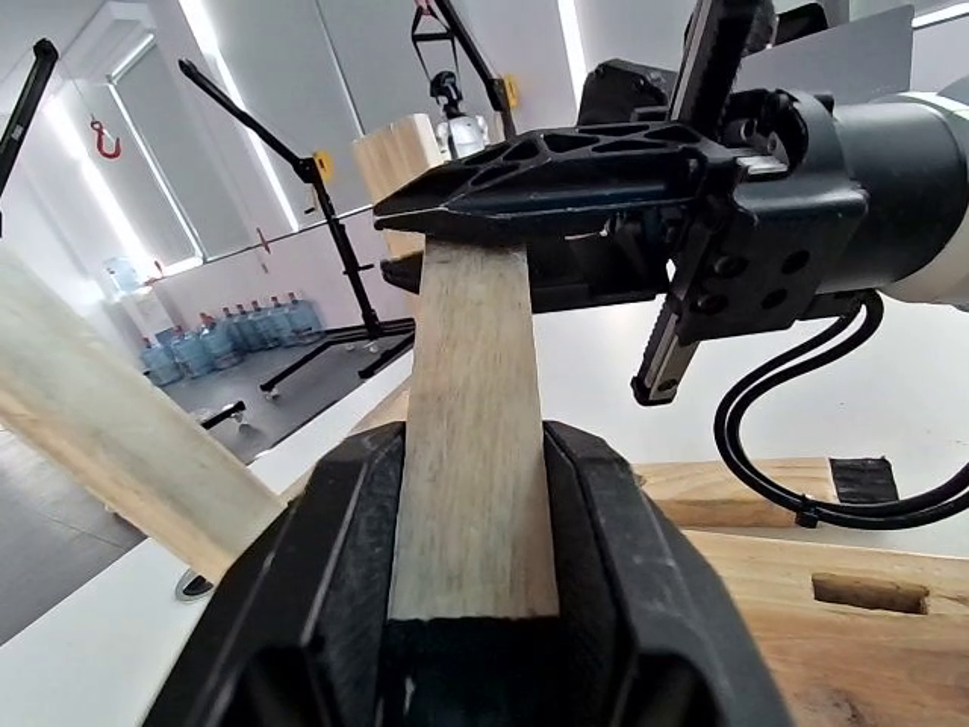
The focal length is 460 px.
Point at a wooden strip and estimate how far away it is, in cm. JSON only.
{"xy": [473, 515], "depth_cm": 8.4}
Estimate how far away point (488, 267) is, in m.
0.113
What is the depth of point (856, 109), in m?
0.125
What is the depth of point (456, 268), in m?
0.113
